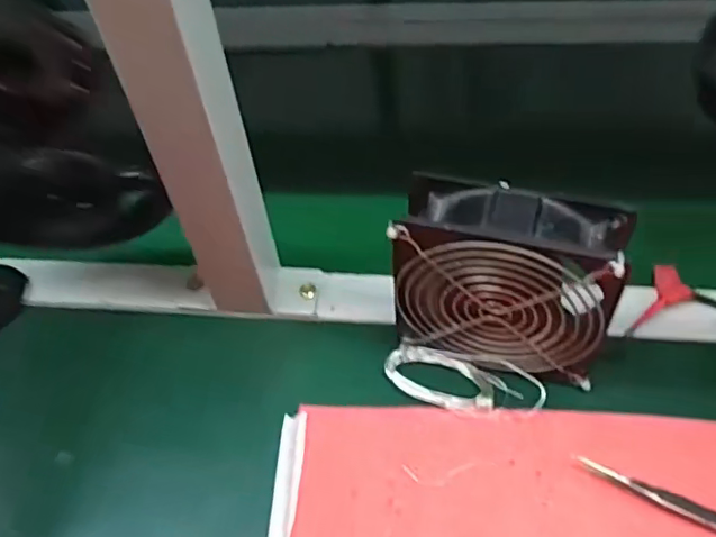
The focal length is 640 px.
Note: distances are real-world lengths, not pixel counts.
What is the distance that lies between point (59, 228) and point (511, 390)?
1.015 feet

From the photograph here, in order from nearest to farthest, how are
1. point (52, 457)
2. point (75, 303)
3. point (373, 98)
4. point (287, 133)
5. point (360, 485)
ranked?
1. point (360, 485)
2. point (52, 457)
3. point (75, 303)
4. point (287, 133)
5. point (373, 98)

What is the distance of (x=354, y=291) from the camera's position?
18.02 inches

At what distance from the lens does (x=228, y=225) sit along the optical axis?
372mm

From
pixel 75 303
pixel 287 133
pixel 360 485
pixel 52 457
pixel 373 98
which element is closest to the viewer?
pixel 360 485

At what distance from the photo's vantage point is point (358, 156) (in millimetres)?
988

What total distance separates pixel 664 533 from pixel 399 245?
0.199 m

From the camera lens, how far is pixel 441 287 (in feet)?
1.173

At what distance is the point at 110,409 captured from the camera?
41.5cm

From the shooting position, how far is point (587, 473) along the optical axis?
347mm

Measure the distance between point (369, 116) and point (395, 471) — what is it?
0.871 m

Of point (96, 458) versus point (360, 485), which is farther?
point (96, 458)

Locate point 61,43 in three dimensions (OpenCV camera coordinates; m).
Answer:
(-0.146, -0.111, 0.313)

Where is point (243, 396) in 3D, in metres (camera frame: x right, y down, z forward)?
(-0.078, 0.087, 0.435)

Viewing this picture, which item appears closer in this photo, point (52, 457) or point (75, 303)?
point (52, 457)

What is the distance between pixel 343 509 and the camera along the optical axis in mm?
348

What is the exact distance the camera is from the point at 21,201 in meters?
0.388

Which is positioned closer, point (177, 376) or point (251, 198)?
point (251, 198)

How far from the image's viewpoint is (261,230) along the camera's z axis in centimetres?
41.4

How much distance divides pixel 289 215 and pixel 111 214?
23.4 cm

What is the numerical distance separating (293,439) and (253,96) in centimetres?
59.5

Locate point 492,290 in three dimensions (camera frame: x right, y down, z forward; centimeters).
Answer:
(7.4, 1.2, 35.0)

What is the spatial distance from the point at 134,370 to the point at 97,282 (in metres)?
0.097
